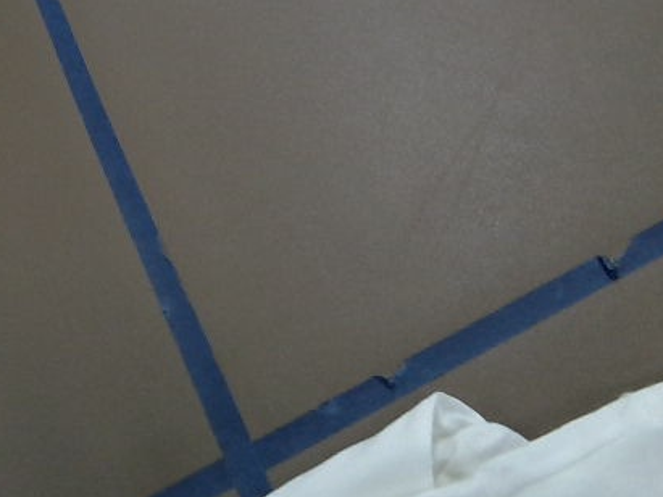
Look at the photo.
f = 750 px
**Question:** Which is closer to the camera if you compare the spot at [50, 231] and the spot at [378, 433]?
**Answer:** The spot at [378, 433]

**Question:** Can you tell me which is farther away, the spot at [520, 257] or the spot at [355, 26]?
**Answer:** The spot at [355, 26]

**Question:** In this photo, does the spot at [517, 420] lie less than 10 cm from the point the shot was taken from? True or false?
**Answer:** False

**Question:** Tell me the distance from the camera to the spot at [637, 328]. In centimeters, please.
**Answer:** Approx. 22 cm

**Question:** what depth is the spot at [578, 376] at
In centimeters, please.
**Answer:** Approx. 22 cm

